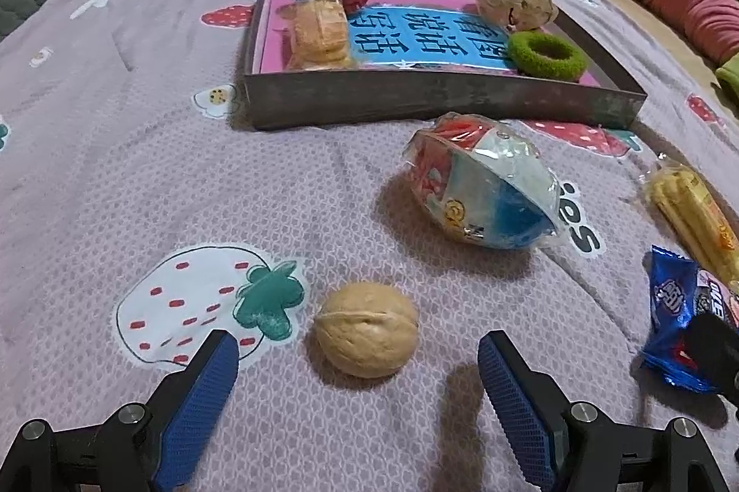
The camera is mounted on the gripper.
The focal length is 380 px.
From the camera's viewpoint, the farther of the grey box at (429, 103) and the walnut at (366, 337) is the grey box.
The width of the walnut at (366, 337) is 36 millimetres.
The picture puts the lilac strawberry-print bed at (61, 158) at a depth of 175 millimetres.
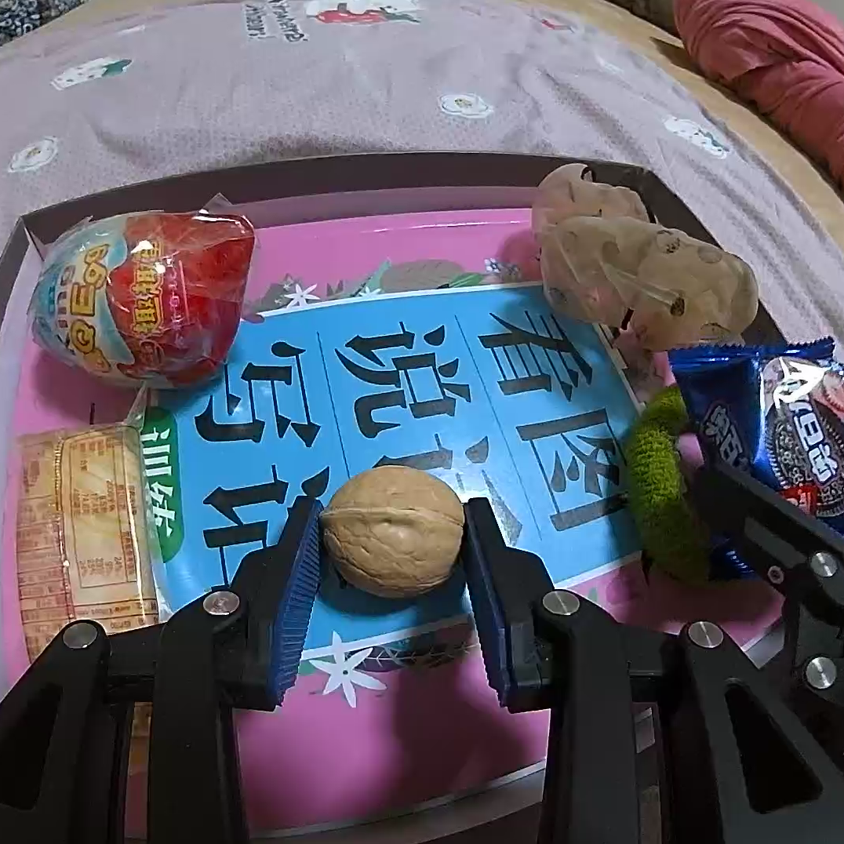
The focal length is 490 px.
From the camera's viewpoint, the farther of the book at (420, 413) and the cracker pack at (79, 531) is the book.
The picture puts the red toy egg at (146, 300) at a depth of 116 millimetres.
